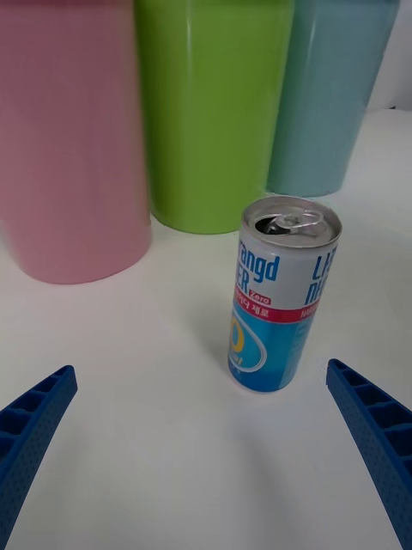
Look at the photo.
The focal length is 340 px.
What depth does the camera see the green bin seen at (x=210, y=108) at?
309mm.

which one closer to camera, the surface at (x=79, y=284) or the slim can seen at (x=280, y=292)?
The slim can seen at (x=280, y=292).

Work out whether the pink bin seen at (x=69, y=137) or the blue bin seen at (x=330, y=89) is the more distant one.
The blue bin.

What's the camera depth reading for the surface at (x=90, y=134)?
252mm.

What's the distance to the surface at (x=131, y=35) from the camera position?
252mm.

